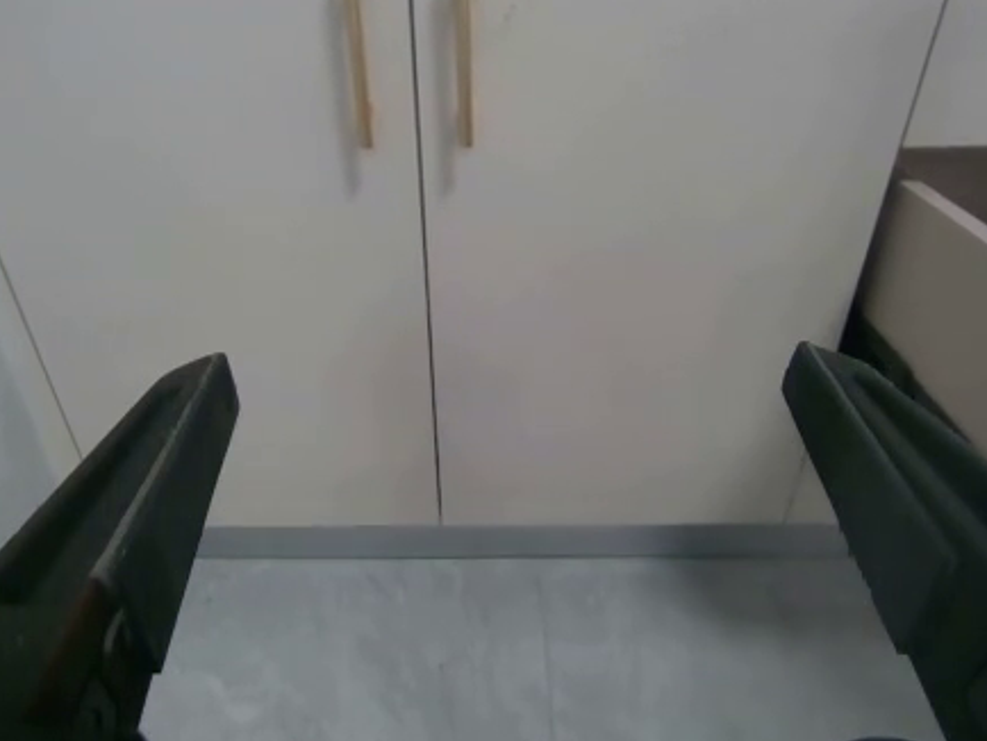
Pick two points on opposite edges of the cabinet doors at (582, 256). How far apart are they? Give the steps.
True span ≈ 40.4 cm
Opposite edges: (428, 256), (863, 256)
Apparent span = 863 − 428 = 435 px
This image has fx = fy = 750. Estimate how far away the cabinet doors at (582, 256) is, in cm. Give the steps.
Depth = focal length × true span ÷ apparent span = 750 × 40.4 ÷ 435 = 69.7 cm
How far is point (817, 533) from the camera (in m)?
0.944
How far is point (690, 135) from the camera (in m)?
0.621
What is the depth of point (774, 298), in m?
0.713
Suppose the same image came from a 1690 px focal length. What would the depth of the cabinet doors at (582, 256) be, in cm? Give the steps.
Depth = focal length × true span ÷ apparent span = 1690 × 40.4 ÷ 435 = 157.0 cm
